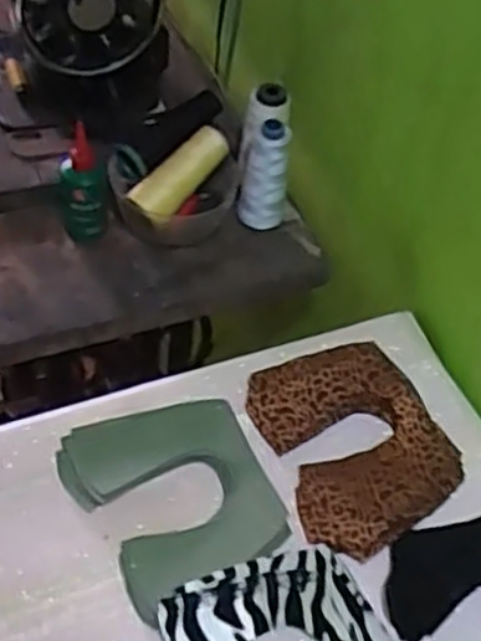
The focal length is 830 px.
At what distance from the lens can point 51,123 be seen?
87.2cm

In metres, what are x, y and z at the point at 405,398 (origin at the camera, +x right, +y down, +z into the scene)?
(0.138, 0.065, 0.683)

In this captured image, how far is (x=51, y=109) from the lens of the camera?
87.5cm

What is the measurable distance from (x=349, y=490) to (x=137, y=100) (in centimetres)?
49.1

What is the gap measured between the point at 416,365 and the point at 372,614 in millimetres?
235

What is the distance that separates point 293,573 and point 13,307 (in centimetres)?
34.7

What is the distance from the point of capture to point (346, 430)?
67.5 cm

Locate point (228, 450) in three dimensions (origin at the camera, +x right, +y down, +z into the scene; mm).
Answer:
(-10, 103, 648)

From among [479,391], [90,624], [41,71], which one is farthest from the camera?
[41,71]

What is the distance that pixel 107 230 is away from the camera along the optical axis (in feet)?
2.64

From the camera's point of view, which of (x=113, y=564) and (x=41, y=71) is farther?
(x=41, y=71)

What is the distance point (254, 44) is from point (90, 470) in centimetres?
55.7

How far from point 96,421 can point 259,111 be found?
0.34 metres

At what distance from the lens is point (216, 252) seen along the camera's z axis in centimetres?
81.7

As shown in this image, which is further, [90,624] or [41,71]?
[41,71]

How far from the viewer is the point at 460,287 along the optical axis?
747 millimetres

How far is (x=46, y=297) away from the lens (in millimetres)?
762

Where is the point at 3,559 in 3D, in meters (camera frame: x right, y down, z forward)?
(-0.169, 0.171, 0.589)

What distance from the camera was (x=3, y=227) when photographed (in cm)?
80.8

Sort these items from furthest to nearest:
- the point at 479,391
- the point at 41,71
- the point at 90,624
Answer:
the point at 41,71 → the point at 479,391 → the point at 90,624

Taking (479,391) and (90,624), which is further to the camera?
(479,391)

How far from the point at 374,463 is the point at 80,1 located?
480 mm

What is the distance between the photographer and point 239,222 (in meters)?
0.84
